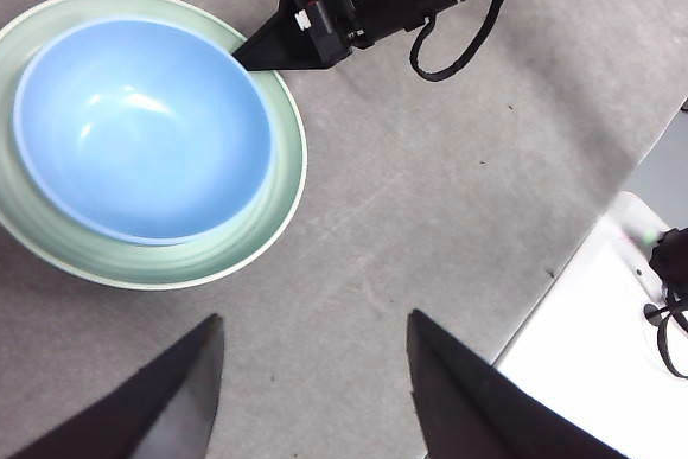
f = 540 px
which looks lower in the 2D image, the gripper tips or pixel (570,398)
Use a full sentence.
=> In the 2D image, pixel (570,398) appears lower than the gripper tips.
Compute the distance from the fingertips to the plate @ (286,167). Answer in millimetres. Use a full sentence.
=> The separation between the fingertips and the plate @ (286,167) measures 247 mm.
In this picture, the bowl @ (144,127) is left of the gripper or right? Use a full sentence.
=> Compared with the jaws, the bowl @ (144,127) is off to the left.
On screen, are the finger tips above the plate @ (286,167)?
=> No.
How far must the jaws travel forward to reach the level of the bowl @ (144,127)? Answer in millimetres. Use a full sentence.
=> Along the tool axis, the bowl @ (144,127) sits beyond the tool tip by 237 mm.
